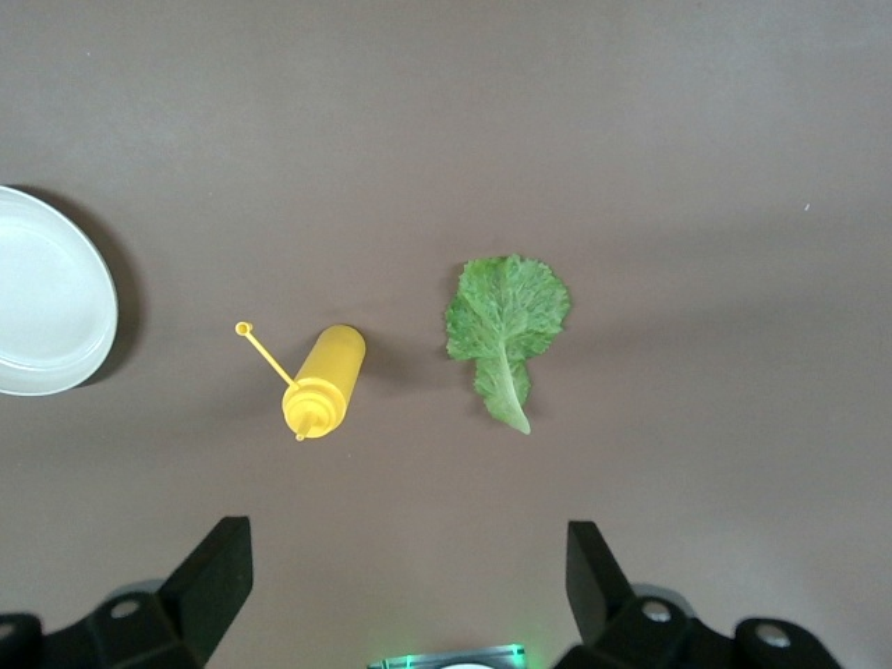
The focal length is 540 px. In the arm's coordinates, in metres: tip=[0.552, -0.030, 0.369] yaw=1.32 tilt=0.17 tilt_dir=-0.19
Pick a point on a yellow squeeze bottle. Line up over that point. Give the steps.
Yellow squeeze bottle: pixel (317, 396)
Spot straight below the gripper: (429, 289)
Gap right in the image ≈ -0.080 m
Gap up in the image ≈ -0.048 m
Image right, in the arm's axes = (cos(yaw), sin(yaw)) = (cos(1.32), sin(1.32)) = (0.248, 0.969)
Image up, in the arm's axes = (-sin(yaw), cos(yaw)) = (-0.969, 0.248)
Move = gap right · image right + gap up · image up = -0.080 · (0.248, 0.969) + (-0.048) · (-0.969, 0.248) = (0.027, -0.089) m
Goal = tip + move = (0.552, -0.030) + (0.027, -0.089) = (0.579, -0.119) m
Distance to move = √(0.027² + (-0.089)²) = 0.093 m
Lined up before the move (within 0.02 m)? 0.093 ≥ 0.02, so no
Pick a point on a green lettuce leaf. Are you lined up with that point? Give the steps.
Green lettuce leaf: pixel (506, 312)
Spot straight below the gripper: (429, 289)
Gap right in the image ≈ 0.071 m
Gap up in the image ≈ -0.020 m
Image right, in the arm's axes = (cos(yaw), sin(yaw)) = (cos(1.32), sin(1.32)) = (0.248, 0.969)
Image up, in the arm's axes = (-sin(yaw), cos(yaw)) = (-0.969, 0.248)
Move = gap right · image right + gap up · image up = 0.071 · (0.248, 0.969) + (-0.020) · (-0.969, 0.248) = (0.037, 0.064) m
Goal = tip + move = (0.552, -0.030) + (0.037, 0.064) = (0.589, 0.034) m
Distance to move = √(0.037² + 0.064²) = 0.074 m
Lined up (within 0.02 m)? 0.074 ≥ 0.02, so no
